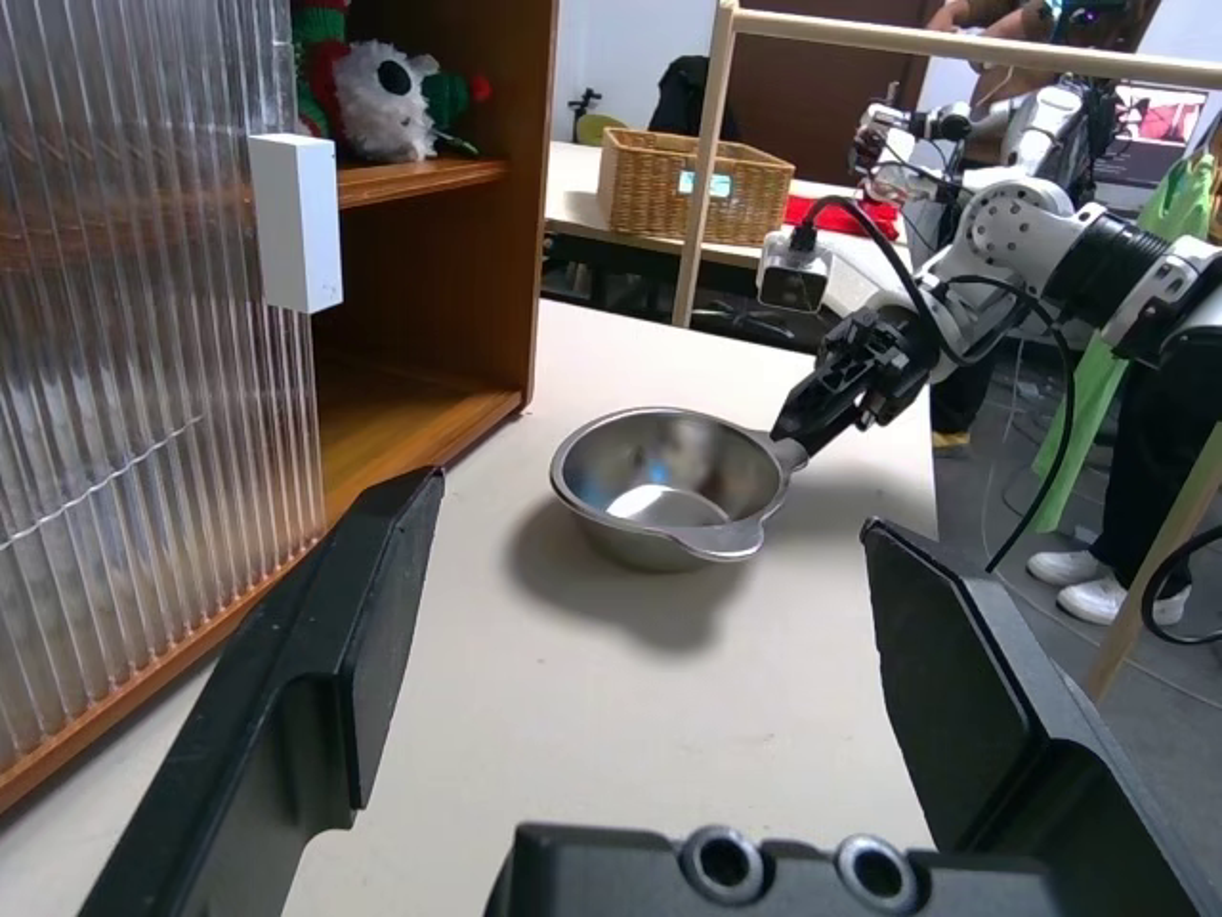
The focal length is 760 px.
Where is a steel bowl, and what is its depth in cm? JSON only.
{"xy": [673, 488], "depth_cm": 44.6}
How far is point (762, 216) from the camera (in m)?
1.202
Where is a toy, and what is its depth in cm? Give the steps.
Pixel: (384, 104)
Endpoints: (351, 151), (396, 47)
Apparent size = sqrt((396 - 351)^2 + (151 - 47)^2) = 113 px
Real size: about 5.4 cm
Depth = focal length * real size / apparent size = 760 * 5.4 / 113 = 36.3 cm
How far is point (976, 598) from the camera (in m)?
0.082
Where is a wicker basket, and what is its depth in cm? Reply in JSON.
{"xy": [646, 176], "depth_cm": 118.3}
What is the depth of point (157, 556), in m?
0.250
